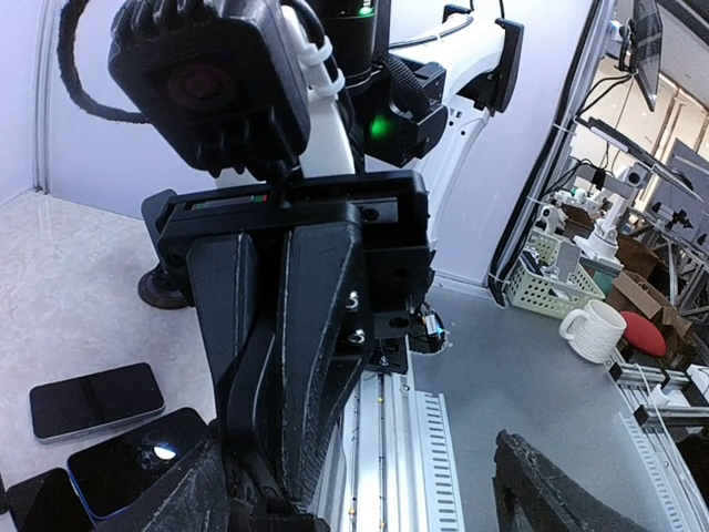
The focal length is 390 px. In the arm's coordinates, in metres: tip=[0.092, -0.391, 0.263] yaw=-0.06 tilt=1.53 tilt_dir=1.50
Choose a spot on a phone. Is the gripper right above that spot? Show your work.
Phone: pixel (112, 398)
Going straight down, the gripper lands: below the picture
Offset right in the picture ≈ -0.194 m
Offset up in the picture ≈ 0.170 m
Picture right, in the arm's axes = (cos(yaw), sin(yaw)) = (cos(-0.06), sin(-0.06)) = (0.998, -0.060)
Picture up, in the arm's axes = (-sin(yaw), cos(yaw)) = (0.060, 0.998)
Move = offset right × picture right + offset up × picture up = -0.194 × (0.998, -0.060) + 0.170 × (0.060, 0.998) = (-0.183, 0.181) m
Goal = tip + move = (0.092, -0.391) + (-0.183, 0.181) = (-0.091, -0.210) m
Distance to move = √((-0.183)² + 0.181²) = 0.257 m
Lined up (within 0.02 m)? 0.257 ≥ 0.02, so no
